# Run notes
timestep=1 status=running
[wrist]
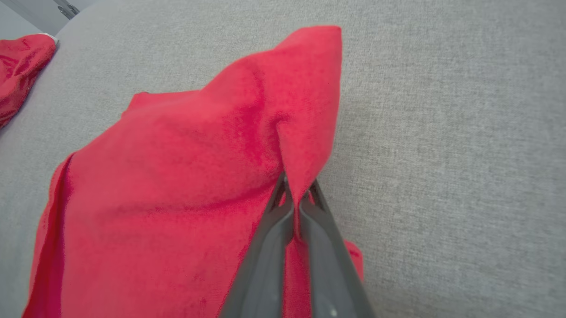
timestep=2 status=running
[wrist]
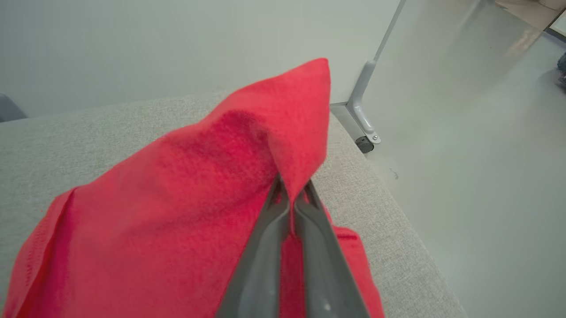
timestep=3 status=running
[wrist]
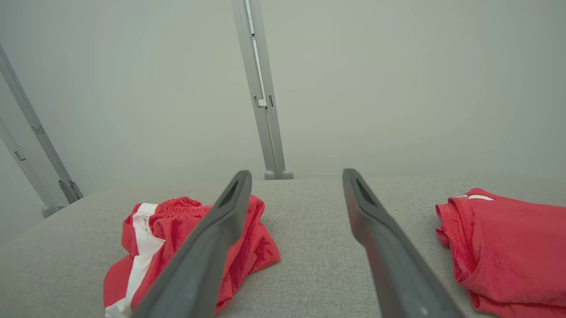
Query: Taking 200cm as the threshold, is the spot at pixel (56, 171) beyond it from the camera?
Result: no
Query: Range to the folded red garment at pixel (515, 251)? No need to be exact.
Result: approximately 21cm
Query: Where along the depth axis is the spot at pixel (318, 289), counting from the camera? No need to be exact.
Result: approximately 24cm
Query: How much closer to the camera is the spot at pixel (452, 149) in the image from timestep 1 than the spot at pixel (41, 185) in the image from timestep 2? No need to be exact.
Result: 5cm
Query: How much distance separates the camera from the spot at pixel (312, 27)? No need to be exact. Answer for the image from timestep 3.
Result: approximately 61cm
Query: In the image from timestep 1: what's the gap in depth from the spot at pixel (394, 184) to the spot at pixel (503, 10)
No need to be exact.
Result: approximately 2cm
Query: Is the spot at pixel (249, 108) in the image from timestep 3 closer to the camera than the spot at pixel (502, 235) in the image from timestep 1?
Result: no
